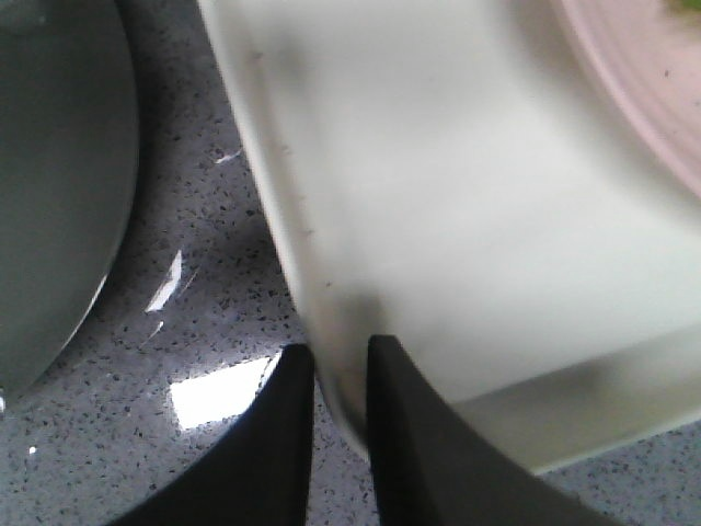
Depth difference? the grey curve at (55, 164) vs. the tray at (460, 219). (Unit: cm) Just the number.
7.2
In this picture, how far from the camera is point (677, 306)? (Unit: cm) Just the number.
13.8
How far from the camera would you say point (594, 477) is? (Unit: cm) Just the number.
21.5
Can you tell if point (386, 471) is more than 6 centimeters away from the camera? Return a boolean.
True
Give me the range from the camera to point (616, 402). (Unit: cm) Just the number.
13.0
From where this photo was taken, how far away is point (593, 312)? (Unit: cm) Just the number.
13.7
How far off is point (110, 424) from whoever took this picture? (Unit: cm) Just the number.
22.2
